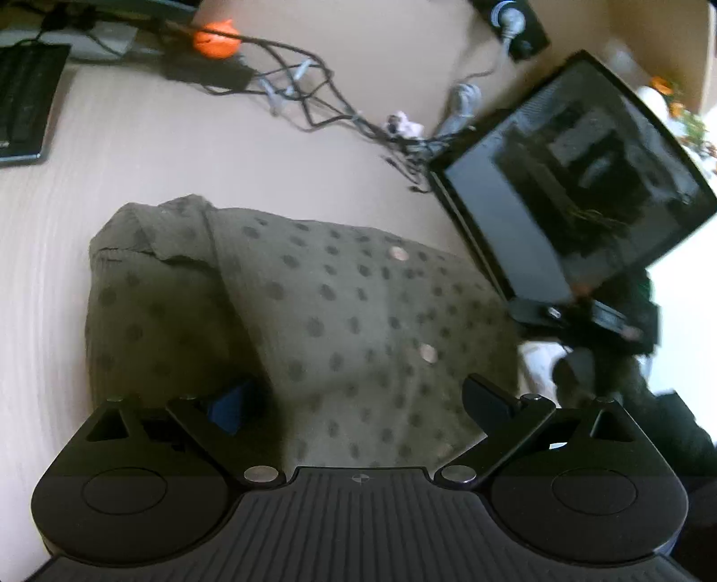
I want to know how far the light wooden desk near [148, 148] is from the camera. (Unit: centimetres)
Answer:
21.1cm
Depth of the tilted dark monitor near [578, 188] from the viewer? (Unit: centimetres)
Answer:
42.4cm
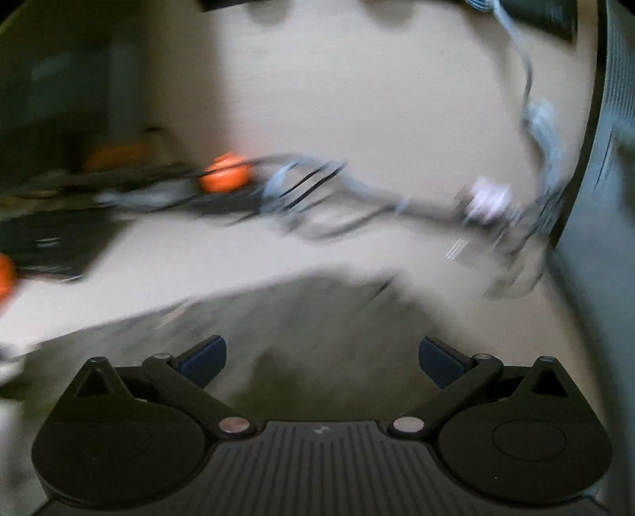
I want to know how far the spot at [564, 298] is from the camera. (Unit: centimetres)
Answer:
25.4cm
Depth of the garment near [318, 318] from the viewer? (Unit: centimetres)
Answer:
25.7cm
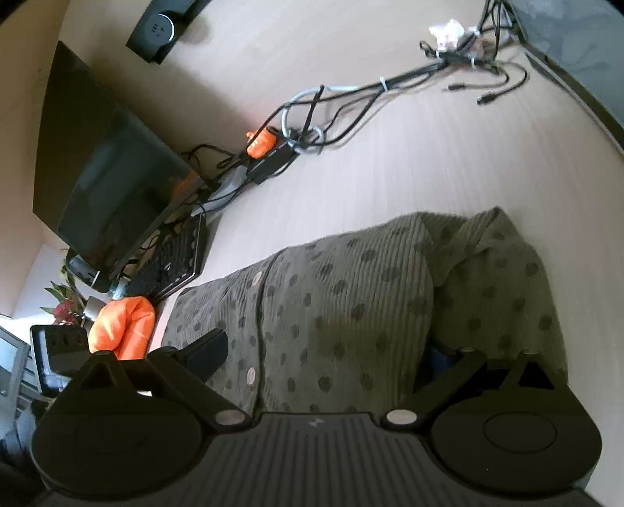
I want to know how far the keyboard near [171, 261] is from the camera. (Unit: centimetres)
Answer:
53.7cm
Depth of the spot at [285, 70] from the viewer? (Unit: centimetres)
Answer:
38.2cm
